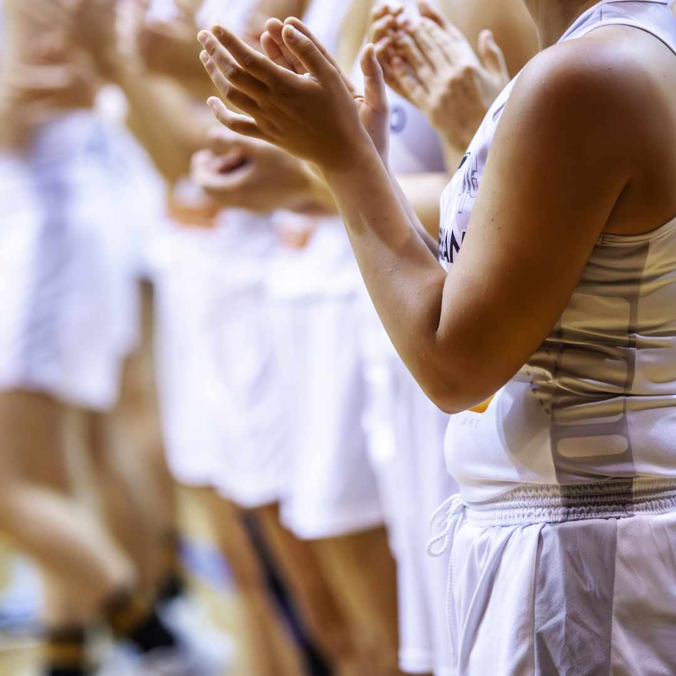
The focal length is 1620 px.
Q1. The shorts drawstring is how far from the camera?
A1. Approximately 1.51 m.

